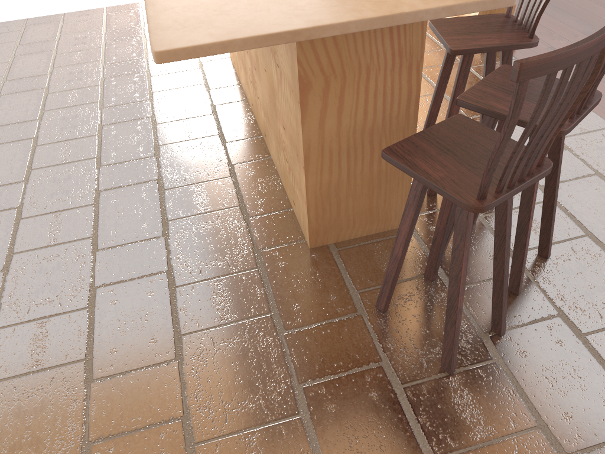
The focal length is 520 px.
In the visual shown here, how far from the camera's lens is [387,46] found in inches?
82.1

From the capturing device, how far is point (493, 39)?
243cm

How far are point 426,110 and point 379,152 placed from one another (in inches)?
56.3

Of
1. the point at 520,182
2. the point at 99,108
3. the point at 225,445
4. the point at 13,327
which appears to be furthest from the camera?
the point at 99,108

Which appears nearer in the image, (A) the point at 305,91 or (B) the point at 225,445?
(B) the point at 225,445

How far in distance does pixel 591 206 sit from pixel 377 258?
1.22m

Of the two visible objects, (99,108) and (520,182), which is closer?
(520,182)

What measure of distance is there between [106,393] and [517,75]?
188 cm

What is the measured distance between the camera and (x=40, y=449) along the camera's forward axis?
195cm

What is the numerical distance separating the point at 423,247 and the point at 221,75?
2460 mm

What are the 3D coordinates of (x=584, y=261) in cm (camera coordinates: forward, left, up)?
(251, -135, -17)

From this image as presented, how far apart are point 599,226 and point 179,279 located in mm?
2144

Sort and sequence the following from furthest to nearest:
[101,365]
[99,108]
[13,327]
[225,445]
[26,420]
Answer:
[99,108]
[13,327]
[101,365]
[26,420]
[225,445]

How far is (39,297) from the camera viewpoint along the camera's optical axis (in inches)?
99.9

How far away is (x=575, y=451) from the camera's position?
1.84m

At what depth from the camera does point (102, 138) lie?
3638 mm

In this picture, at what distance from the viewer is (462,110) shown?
3636 mm

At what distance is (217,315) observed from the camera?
7.84 ft

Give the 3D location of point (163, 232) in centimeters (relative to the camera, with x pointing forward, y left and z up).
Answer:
(285, 75, -3)

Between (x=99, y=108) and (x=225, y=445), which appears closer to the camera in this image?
(x=225, y=445)

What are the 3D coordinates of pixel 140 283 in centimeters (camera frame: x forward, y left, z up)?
(257, 79, -28)

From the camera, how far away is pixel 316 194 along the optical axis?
2471mm

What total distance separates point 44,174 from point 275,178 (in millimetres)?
1490
